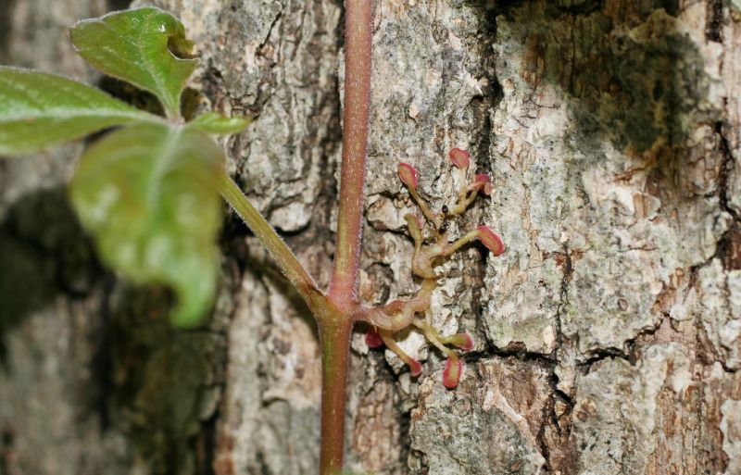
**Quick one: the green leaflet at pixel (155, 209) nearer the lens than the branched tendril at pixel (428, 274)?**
Yes.

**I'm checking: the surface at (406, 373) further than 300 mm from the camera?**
No.

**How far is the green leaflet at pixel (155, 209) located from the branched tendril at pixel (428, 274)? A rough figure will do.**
Looks like 48 mm.

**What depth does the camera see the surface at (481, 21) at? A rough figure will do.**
About 134 mm from the camera.

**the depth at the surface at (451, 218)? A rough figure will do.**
About 136 mm.

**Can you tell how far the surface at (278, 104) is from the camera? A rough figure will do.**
That's 146 mm.

